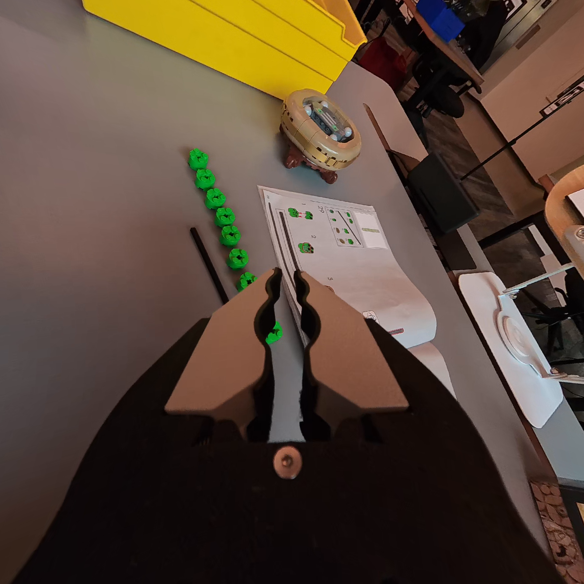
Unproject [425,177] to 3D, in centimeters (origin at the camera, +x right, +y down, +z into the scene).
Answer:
(22.8, -19.6, 42.0)

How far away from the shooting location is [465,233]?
48.2 centimetres

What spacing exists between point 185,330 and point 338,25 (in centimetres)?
35.8

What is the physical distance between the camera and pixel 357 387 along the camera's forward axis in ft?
0.23

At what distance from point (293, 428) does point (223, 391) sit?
0.425ft

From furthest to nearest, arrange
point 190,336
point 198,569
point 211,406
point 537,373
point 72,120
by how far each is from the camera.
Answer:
point 537,373 > point 72,120 > point 190,336 > point 211,406 > point 198,569

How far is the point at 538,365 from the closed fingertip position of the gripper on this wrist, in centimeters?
47.0

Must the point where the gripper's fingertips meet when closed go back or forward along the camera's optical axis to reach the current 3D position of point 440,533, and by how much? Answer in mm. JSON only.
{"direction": "back", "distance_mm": 112}

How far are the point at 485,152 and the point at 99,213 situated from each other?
231.68 inches

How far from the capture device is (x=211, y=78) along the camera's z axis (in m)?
0.29

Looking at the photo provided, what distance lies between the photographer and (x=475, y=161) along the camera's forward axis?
3726 mm

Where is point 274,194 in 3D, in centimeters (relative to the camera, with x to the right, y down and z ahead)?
(-1.8, -10.4, 26.0)

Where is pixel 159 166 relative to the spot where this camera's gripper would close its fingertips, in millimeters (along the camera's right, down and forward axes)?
(-110, -93, 54)

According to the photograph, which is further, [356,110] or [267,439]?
[356,110]

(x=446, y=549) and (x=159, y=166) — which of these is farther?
(x=159, y=166)

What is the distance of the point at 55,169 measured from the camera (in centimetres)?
16.7

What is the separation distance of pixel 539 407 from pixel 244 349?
471 millimetres

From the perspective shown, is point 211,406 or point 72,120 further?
point 72,120

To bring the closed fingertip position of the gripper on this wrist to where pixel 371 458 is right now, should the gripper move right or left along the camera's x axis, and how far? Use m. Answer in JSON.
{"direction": "right", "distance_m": 0.018}

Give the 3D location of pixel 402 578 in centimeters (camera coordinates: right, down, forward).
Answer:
(1.7, 4.3, 3.7)

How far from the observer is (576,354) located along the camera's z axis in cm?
242.3

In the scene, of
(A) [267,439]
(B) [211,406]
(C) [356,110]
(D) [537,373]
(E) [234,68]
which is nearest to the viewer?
(B) [211,406]

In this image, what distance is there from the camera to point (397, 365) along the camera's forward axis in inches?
2.99

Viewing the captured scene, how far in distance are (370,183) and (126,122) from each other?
1.011ft

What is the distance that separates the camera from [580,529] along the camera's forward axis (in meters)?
0.24

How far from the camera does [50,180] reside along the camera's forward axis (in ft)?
0.53

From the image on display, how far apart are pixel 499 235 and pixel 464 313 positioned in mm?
1657
